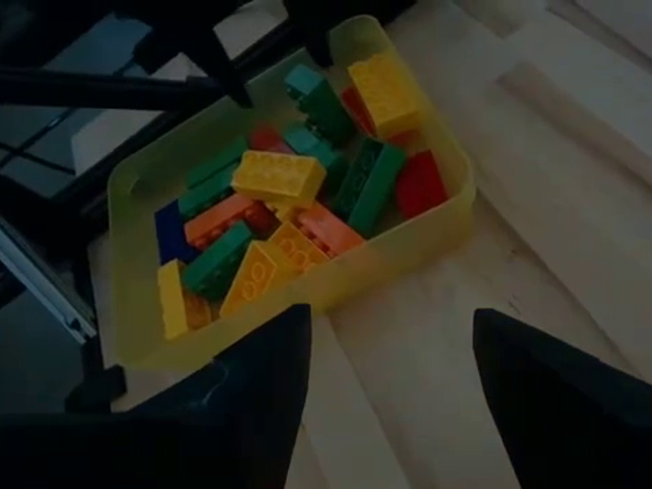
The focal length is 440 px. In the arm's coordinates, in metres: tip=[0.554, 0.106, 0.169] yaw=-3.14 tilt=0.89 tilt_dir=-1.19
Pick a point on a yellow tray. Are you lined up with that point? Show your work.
Yellow tray: at (144, 185)
Spot straight below the gripper: (501, 399)
Offset right in the image ≈ -0.263 m
Offset up in the image ≈ 0.179 m
Image right, in the arm's axes = (cos(yaw), sin(yaw)) = (cos(-3.14), sin(-3.14)) = (-1.000, -0.002)
Image up, in the arm's axes = (-sin(yaw), cos(yaw)) = (0.002, -1.000)
Move = offset right × image right + offset up × image up = -0.263 × (-1.000, -0.002) + 0.179 × (0.002, -1.000) = (0.263, -0.178) m
Goal = tip + move = (0.554, 0.106) + (0.263, -0.178) = (0.817, -0.072) m
Length of the move = √(0.263² + (-0.178)²) = 0.318 m
Lined up (within 0.02 m)? 0.318 ≥ 0.02, so no
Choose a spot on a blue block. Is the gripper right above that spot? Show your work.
Blue block: at (175, 249)
Spot straight below the gripper: (501, 399)
Offset right in the image ≈ -0.232 m
Offset up in the image ≈ 0.121 m
Image right, in the arm's axes = (cos(yaw), sin(yaw)) = (cos(-3.14), sin(-3.14)) = (-1.000, -0.002)
Image up, in the arm's axes = (-sin(yaw), cos(yaw)) = (0.002, -1.000)
Move = offset right × image right + offset up × image up = -0.232 × (-1.000, -0.002) + 0.121 × (0.002, -1.000) = (0.232, -0.121) m
Goal = tip + move = (0.554, 0.106) + (0.232, -0.121) = (0.786, -0.015) m
Length of the move = √(0.232² + (-0.121)²) = 0.262 m
Lined up (within 0.02 m)? 0.262 ≥ 0.02, so no
